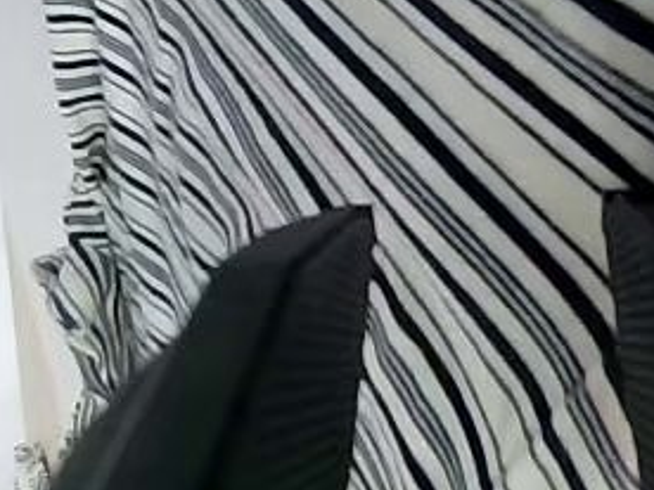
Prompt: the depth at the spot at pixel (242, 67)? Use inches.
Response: The depth is 8.0 inches.

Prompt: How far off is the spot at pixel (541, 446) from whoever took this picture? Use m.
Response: Roughly 0.116 meters from the viewpoint.

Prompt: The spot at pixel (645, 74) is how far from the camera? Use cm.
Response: That's 8.5 centimeters.

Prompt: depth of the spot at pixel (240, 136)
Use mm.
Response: It's roughly 217 millimeters from the lens.

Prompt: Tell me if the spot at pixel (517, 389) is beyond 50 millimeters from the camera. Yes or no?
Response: yes

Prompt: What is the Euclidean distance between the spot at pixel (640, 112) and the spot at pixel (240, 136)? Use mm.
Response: My estimate is 146 millimeters.

